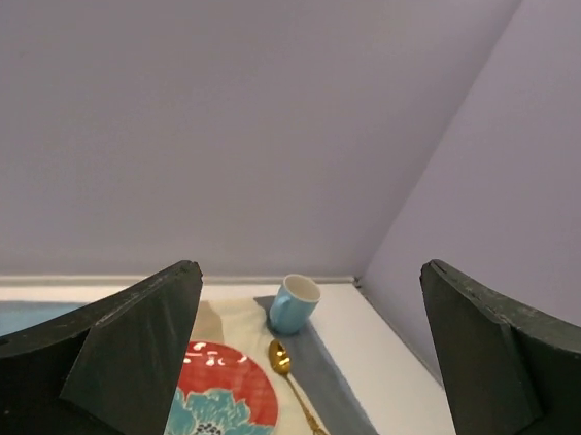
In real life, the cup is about 121 mm long.
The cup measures 75 mm across.
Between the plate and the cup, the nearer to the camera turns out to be the plate.
